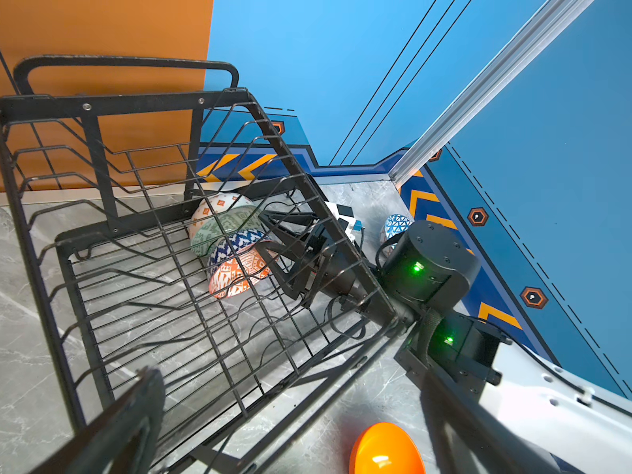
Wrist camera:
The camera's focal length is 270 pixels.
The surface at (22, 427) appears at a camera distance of 25.7 centimetres.
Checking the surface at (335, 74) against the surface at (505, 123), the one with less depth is the surface at (335, 74).
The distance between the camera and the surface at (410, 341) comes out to 26.6 centimetres.
